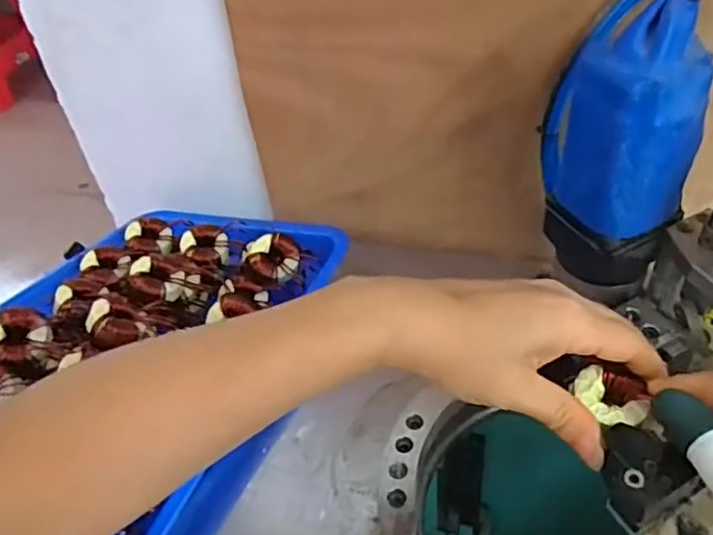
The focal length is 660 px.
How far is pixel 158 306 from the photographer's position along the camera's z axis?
0.502m

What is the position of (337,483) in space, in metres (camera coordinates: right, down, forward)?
(-0.011, 0.141, 0.434)

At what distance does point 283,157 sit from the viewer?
57.4 cm

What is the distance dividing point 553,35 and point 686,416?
25.7cm

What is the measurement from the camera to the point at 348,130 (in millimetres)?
544

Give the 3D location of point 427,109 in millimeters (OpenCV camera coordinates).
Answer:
(56, -122, 504)

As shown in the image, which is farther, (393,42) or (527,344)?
(393,42)

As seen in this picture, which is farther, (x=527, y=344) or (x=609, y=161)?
(x=609, y=161)

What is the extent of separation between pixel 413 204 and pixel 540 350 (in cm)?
30.8

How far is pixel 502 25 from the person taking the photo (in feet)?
1.405

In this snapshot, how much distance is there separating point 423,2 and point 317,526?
1.145 ft

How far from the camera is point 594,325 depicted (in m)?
0.305

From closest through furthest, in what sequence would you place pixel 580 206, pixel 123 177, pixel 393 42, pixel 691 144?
1. pixel 691 144
2. pixel 580 206
3. pixel 393 42
4. pixel 123 177

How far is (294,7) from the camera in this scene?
0.479 meters

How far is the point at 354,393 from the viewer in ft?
1.584

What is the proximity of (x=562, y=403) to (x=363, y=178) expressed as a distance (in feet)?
1.046

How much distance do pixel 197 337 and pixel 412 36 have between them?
10.97 inches

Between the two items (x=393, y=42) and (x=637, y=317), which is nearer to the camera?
(x=637, y=317)

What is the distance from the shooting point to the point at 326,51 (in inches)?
19.50

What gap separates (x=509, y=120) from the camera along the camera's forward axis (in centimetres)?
48.6

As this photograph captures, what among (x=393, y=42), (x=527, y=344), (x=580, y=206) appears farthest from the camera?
(x=393, y=42)

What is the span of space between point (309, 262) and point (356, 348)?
24.1 centimetres

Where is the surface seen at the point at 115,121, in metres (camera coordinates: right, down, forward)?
(-0.226, -0.139, 0.640)
